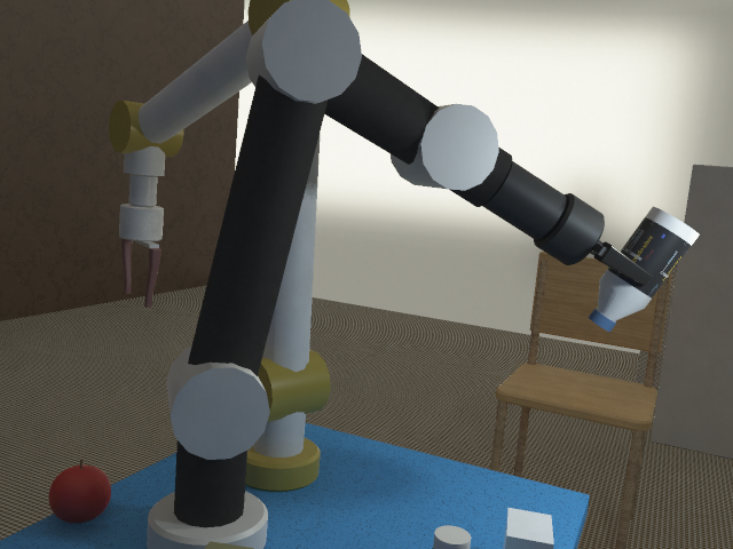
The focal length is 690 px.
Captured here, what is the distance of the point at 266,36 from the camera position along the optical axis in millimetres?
590

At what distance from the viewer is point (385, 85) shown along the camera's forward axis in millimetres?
669

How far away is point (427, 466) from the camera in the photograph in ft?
3.053

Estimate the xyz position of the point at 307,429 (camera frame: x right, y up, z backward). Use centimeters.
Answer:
(-8.7, -22.9, -102.4)

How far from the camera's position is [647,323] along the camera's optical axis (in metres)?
2.222

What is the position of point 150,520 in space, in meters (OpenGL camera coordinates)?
(-0.208, -0.238, -0.671)

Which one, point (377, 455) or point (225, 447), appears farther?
point (377, 455)

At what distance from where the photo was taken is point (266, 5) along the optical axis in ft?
2.537

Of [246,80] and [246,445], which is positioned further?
[246,80]

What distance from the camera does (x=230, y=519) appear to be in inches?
26.53

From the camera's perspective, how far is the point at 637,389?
219.3cm

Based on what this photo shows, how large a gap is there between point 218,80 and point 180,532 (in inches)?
21.62

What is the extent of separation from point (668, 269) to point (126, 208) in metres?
0.784

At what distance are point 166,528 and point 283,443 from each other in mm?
202

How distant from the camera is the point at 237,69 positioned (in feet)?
2.834

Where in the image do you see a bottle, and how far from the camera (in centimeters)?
(651, 256), 77.5 centimeters

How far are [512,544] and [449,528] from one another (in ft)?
0.355

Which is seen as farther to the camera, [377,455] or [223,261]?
[377,455]
